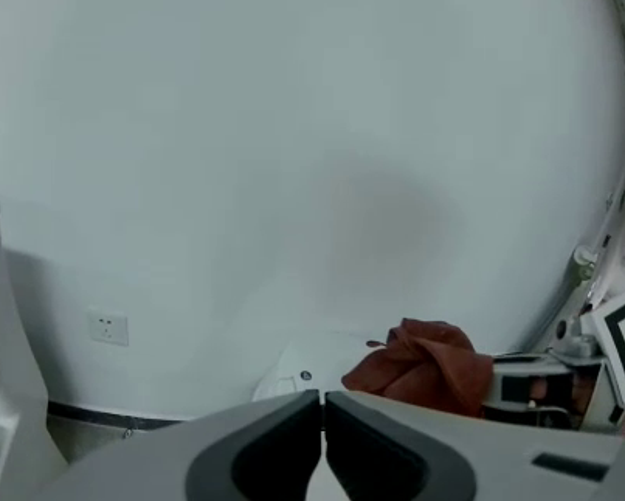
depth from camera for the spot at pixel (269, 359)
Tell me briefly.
The camera is 54.0 cm from the spot at pixel (269, 359).
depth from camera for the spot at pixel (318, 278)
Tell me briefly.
The camera is 49.1 cm from the spot at pixel (318, 278).
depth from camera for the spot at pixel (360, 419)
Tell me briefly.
The camera is 6.7 cm from the spot at pixel (360, 419).
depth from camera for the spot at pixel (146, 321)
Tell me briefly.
The camera is 40.5 cm from the spot at pixel (146, 321).
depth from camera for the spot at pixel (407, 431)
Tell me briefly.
The camera is 5.6 cm from the spot at pixel (407, 431).
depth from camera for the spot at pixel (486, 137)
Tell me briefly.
The camera is 47.0 cm from the spot at pixel (486, 137).
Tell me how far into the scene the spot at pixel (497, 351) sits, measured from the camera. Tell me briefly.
Roughly 112.5 cm from the viewpoint.
